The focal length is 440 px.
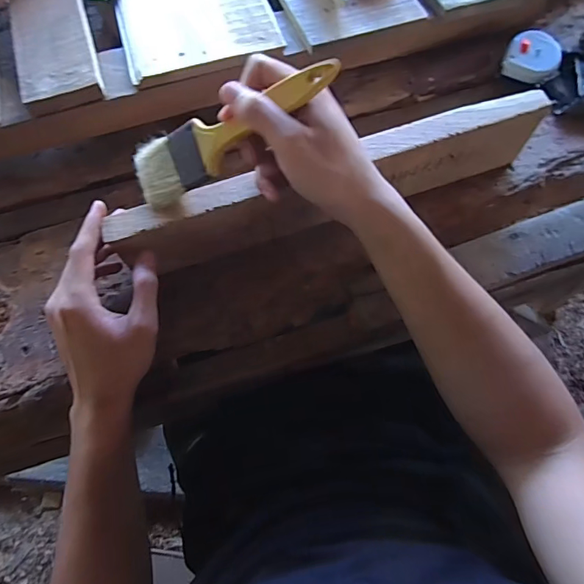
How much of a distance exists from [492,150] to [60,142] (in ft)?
1.453

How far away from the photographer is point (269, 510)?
0.388 meters

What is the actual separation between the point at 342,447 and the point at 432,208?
250 millimetres

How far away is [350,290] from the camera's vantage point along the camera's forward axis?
43.4 cm

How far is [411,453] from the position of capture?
0.425m

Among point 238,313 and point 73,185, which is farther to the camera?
point 73,185

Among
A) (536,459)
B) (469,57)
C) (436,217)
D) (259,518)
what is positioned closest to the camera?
(536,459)

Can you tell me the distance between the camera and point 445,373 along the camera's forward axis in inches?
14.00

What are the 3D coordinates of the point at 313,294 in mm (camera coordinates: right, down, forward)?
(20, 3, 426)

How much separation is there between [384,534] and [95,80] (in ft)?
1.541

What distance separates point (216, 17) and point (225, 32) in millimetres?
25

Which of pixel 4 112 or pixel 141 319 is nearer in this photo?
pixel 141 319

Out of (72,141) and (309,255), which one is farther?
(72,141)

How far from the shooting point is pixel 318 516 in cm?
37.4

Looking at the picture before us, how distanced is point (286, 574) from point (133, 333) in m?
0.209

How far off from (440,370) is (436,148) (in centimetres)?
19.1

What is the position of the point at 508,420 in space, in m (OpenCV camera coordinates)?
(0.166, 0.099, 0.338)

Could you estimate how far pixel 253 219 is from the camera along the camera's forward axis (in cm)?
38.9

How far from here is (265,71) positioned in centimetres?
30.6

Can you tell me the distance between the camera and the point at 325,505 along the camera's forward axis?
15.11 inches

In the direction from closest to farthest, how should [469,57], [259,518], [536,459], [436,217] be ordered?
[536,459]
[259,518]
[436,217]
[469,57]

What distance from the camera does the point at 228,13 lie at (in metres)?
0.453

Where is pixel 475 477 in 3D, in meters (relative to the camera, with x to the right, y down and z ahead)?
(0.184, 0.186, 0.444)
